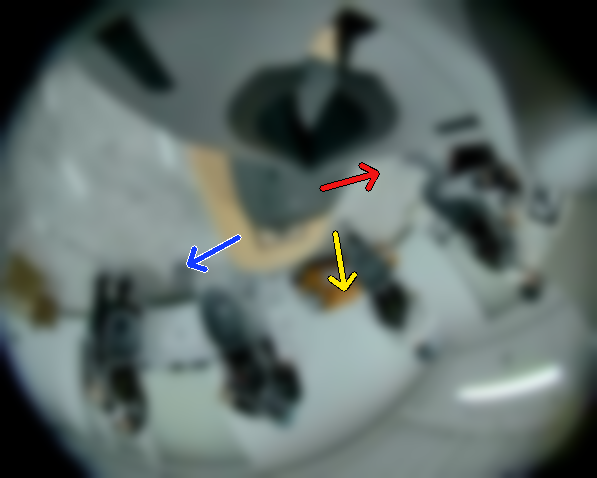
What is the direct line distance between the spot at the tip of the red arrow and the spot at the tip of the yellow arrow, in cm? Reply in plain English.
About 140.5 centimetres.
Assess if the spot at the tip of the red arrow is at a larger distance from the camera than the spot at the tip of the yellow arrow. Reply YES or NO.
NO
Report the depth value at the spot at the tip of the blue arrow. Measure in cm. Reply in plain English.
About 102.4 centimetres.
